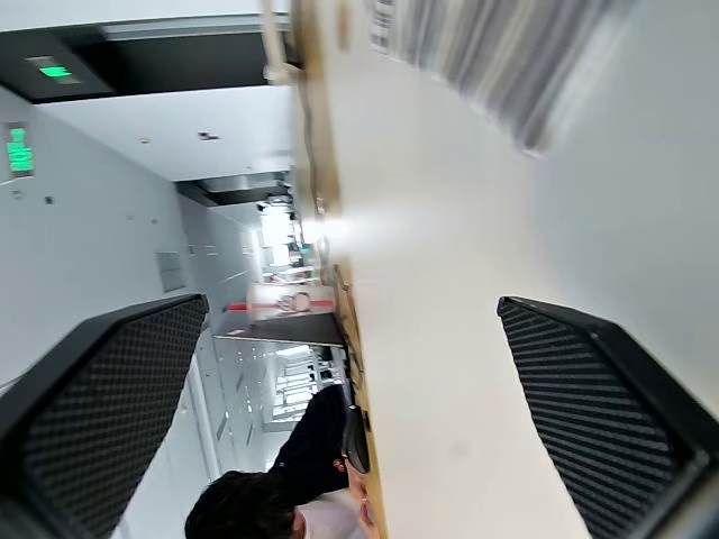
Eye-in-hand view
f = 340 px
1. Report the depth value at the point at (539, 79). [inches] A rough figure will do. Write numbers in words.
Four inches
2. Quick one: the point at (301, 314) or the point at (640, 78), which is farther out from the camera?
The point at (301, 314)
3. Does the point at (540, 408) sit beyond the 7 inches mark from the camera? Answer yes or no.
No
4. How far from the point at (640, 78) is the point at (540, 408), in inches? A rough figure will do. Write numbers in words.
Three inches
5. How far does the point at (588, 27) sit from the point at (546, 347), in inches? A rough figure will do. Write numbers in words.
Three inches
6. The point at (588, 27) is less than 4.8 inches from camera, true? Answer yes or no.
Yes
7. How far apart are the point at (539, 79) and the point at (482, 96) in real space, point to point, in inches? A rough figure will do. Write numbers in words.
One inch
